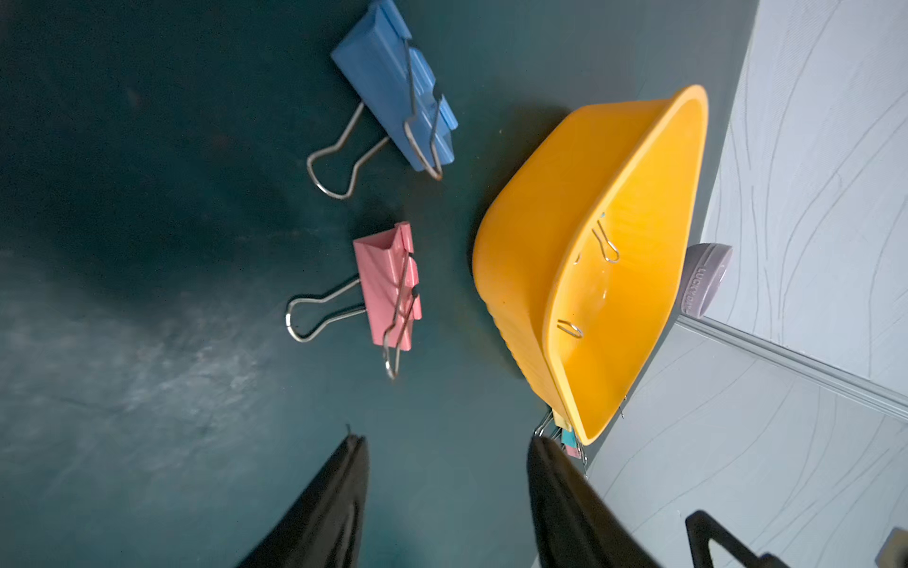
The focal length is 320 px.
Input: how far ahead of the gripper tips is the pink clip at [388, 285] along its axis
A rough figure will do. Tell me briefly.
Output: About 6 centimeters along the axis.
Input: How far does the hand need to go straight ahead to be even with the blue clip at [393, 83]? A rough figure will do. Tell me briefly.
Output: Close to 6 centimeters.
Input: Determine the vertical component, in the gripper camera image, of the blue clip at [393, 83]'s offset from the gripper's pointing line. A rough figure will do. Tell me briefly.
Output: You need 9 centimeters up.
Input: My fingers vs the blue clip at [393, 83]: how far apart, left to right? A rough figure will do. Tell me briefly.
Output: Close to 2 centimeters left.
Input: so is the pink clip at [388, 285] left of the tool tip or what
Yes or no?
Output: Yes.
